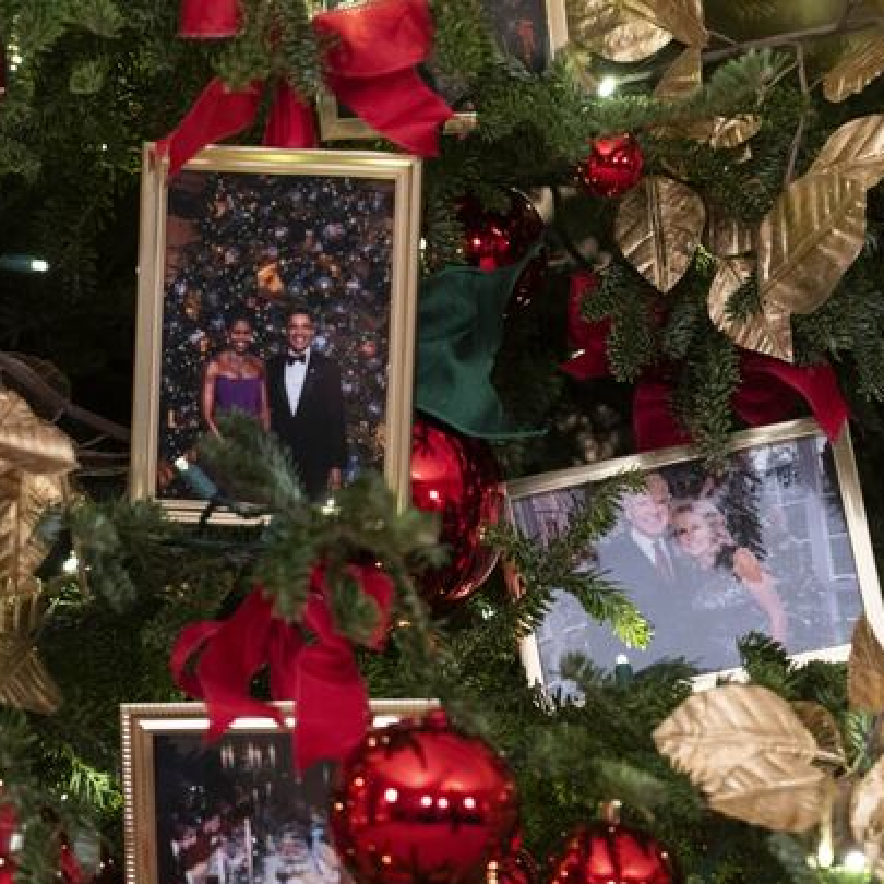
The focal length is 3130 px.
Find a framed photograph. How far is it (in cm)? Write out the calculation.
Location: (714, 555)
Edge pixels: (553, 599), (863, 529)
Apparent size = √((863 − 553)² + (599 − 529)²) = 318 px
Physical size ≈ 17.3 cm
Distance = focal length × physical size / apparent size = 3130 × 17.3 / 318 = 170.3 cm
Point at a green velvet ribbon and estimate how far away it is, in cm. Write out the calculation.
Location: (466, 348)
Edge pixels: (466, 267), (468, 435)
Apparent size = √((468 − 466)² + (435 − 267)²) = 168 px
Physical size ≈ 9.0 cm
Distance = focal length × physical size / apparent size = 3130 × 9.0 / 168 = 167.7 cm
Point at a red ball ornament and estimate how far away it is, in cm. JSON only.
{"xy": [422, 813], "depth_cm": 145.1}
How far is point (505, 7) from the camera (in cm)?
162.7
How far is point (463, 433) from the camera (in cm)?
168.5
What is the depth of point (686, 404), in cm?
168.7
